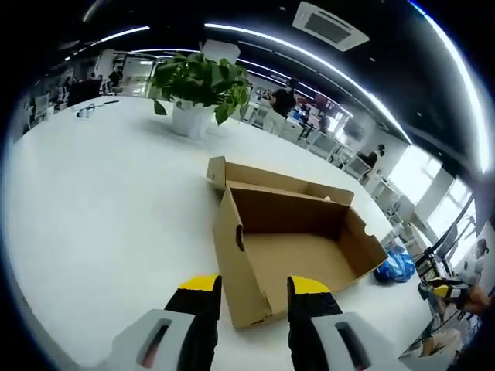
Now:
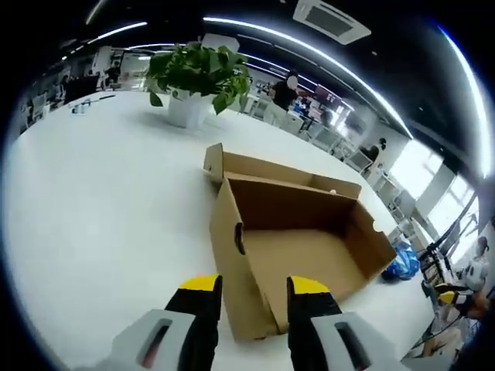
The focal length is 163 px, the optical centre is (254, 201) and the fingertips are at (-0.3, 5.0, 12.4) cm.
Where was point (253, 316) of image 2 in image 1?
[252, 308]
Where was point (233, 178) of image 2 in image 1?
[234, 187]
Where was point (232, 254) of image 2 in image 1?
[234, 254]
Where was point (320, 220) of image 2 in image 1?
[314, 225]
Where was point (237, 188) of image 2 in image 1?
[238, 196]
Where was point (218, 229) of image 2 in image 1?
[220, 232]
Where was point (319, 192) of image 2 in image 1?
[314, 199]
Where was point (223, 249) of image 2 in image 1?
[225, 250]
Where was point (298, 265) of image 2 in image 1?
[294, 266]
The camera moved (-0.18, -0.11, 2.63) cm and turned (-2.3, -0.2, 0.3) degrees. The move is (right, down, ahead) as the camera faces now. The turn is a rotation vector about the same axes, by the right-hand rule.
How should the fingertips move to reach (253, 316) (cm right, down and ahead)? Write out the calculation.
Same point in image 1: (252, 308)
Lens distortion: too large to triangulate
Depth ≈ 9.3 cm
Right of the camera ≈ -0.1 cm
Down from the camera ≈ 8.1 cm
From the fingertips = (right, down, depth) − fingertips = (-0.1, 8.1, 9.3) − (-0.3, 5.0, 12.4) = (0.2, 3.1, -3.1) cm
Between the fingers? no
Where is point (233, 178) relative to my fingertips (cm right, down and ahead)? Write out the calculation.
Same point in image 1: (234, 187)
Lens distortion: small
With the camera's turn undone = (234, 187) rotated by (2.3, 0.2, -0.3) degrees = (234, 180)
Shift in y = 180 − 178 = 2 px, too small to triangulate
Depth ≈ 18.4 cm
Right of the camera ≈ -2.5 cm
Down from the camera ≈ -2.5 cm
From the fingertips = (right, down, depth) − fingertips = (-2.5, -2.5, 18.4) − (-0.3, 5.0, 12.4) = (-2.2, -7.5, 6.0) cm
Between the fingers? no
